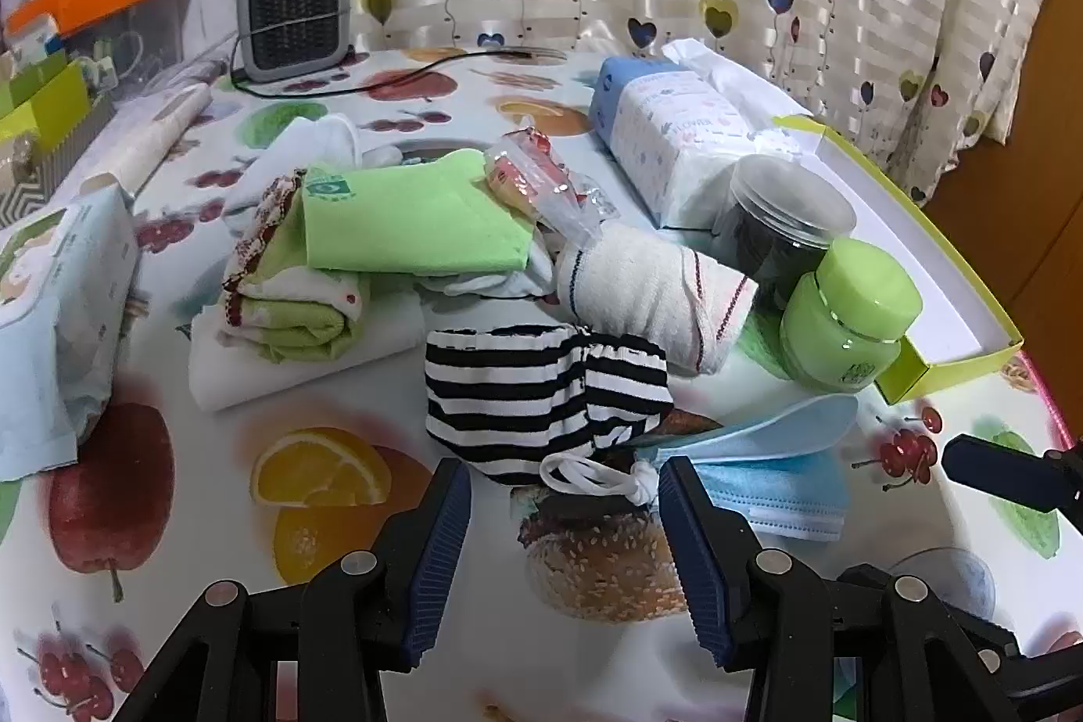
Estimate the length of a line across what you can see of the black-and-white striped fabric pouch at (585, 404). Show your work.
Physical size ~ 8.1 cm
Opposite edges: (427, 408), (672, 402)
Apparent size = sqrt((672 - 427)**2 + (408 - 402)**2) = 245 px
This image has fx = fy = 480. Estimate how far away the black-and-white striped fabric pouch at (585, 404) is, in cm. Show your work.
Depth = focal length * physical size / apparent size = 480 * 8.1 / 245 = 15.9 cm
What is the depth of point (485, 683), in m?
0.12
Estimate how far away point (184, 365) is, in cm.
16.8
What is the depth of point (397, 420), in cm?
17.1
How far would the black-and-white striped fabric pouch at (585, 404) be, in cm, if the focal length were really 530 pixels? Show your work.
Depth = focal length * physical size / apparent size = 530 * 8.1 / 245 = 17.5 cm
